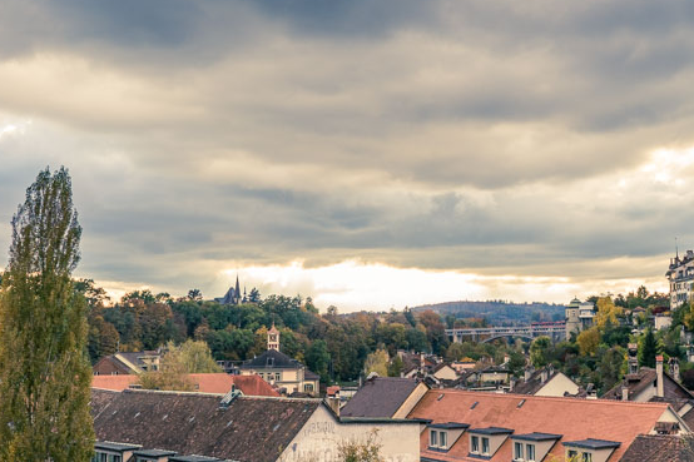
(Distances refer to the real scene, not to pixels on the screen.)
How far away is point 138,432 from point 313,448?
17047 millimetres

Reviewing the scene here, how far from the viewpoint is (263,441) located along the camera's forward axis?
4592cm

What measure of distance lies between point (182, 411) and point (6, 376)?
645 inches

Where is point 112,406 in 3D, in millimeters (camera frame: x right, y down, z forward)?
(-15304, 11508, 64948)

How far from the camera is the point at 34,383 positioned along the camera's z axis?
42.6 meters

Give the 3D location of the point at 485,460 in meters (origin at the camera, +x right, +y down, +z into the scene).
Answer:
(8.80, 14.43, 60.31)

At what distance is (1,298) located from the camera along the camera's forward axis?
43.9 metres

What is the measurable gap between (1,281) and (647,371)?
52.9 metres

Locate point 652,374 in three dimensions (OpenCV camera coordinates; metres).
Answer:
(24.32, 11.49, 74.85)

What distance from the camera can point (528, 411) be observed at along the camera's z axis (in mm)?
61990

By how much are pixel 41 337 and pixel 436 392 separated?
39259mm

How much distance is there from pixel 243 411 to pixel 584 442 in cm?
1868

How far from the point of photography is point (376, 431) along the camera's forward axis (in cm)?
4556

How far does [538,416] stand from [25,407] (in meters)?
31.9

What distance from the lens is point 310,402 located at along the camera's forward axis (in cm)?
4623

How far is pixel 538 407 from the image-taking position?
6149 centimetres

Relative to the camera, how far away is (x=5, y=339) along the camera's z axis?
42893 millimetres

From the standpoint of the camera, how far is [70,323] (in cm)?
4412
